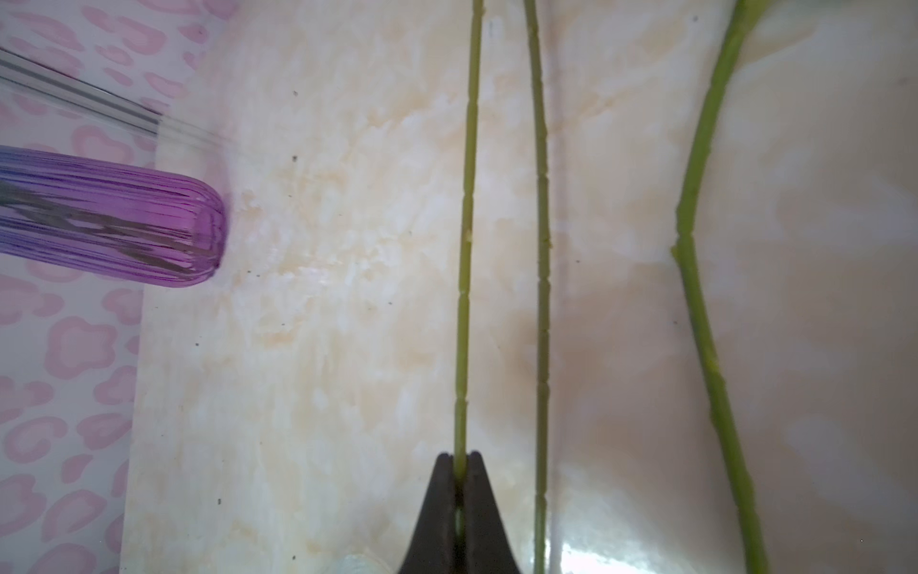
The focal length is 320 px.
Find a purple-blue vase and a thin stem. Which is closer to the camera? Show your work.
Purple-blue vase: at (116, 220), depth ≈ 26.3 cm
Thin stem: at (543, 351), depth ≈ 12.5 cm
Depths: 12.5 < 26.3
Closer to the camera: thin stem
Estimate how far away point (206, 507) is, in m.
0.304
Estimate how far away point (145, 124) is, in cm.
57.4
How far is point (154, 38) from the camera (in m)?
0.440
